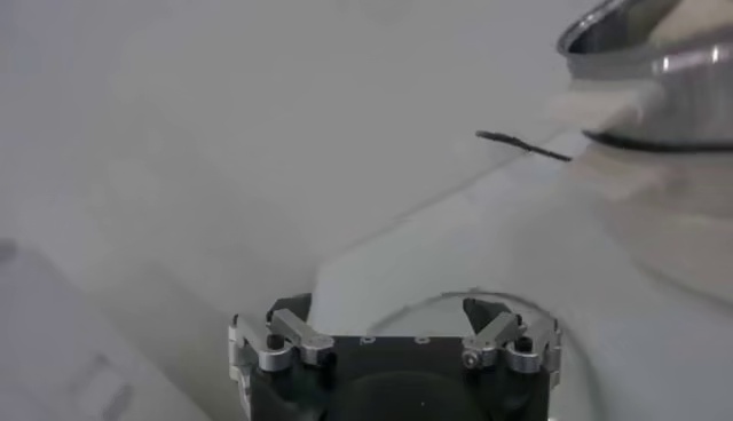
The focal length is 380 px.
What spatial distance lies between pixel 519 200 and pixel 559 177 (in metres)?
0.069

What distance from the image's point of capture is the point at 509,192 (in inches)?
23.66

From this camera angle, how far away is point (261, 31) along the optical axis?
579 mm

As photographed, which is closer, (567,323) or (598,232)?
(567,323)

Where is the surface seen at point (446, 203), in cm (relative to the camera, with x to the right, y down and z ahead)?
(13.9, -1.6, 67.6)

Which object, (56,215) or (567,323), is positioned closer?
(567,323)

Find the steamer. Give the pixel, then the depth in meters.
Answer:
[653, 52], 0.228 meters

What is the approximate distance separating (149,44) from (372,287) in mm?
507

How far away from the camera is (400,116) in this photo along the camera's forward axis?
0.640 metres

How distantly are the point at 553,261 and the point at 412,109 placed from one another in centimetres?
33.9

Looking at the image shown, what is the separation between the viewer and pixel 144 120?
0.612 meters

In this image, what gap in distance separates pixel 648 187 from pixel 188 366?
85.0 centimetres

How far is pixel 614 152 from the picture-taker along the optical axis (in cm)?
29.3

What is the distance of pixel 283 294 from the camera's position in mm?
741

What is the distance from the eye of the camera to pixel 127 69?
0.585 meters

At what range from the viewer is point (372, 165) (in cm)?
66.7

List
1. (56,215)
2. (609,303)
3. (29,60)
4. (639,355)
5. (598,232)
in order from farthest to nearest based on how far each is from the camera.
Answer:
(56,215) > (29,60) > (598,232) > (609,303) > (639,355)

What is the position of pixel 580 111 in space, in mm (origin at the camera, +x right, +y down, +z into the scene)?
(151, -72, 267)
